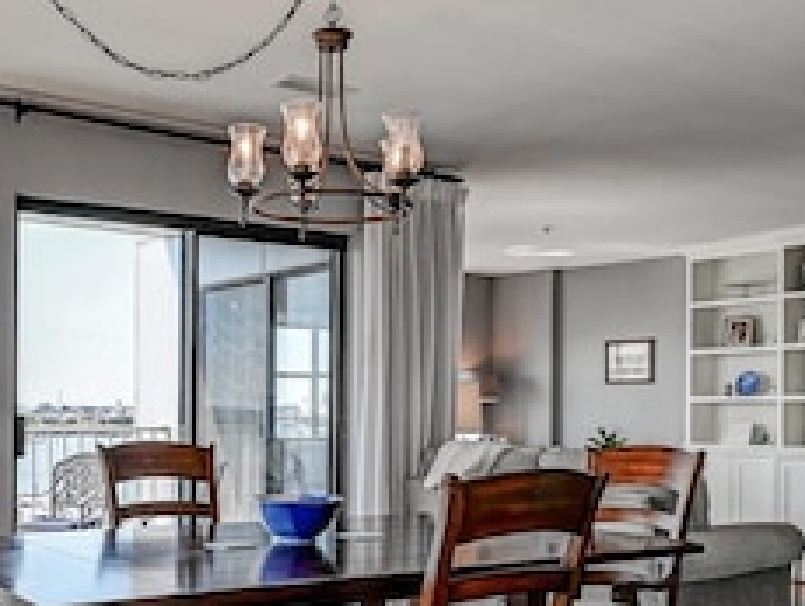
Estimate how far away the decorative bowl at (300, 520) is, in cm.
304.3
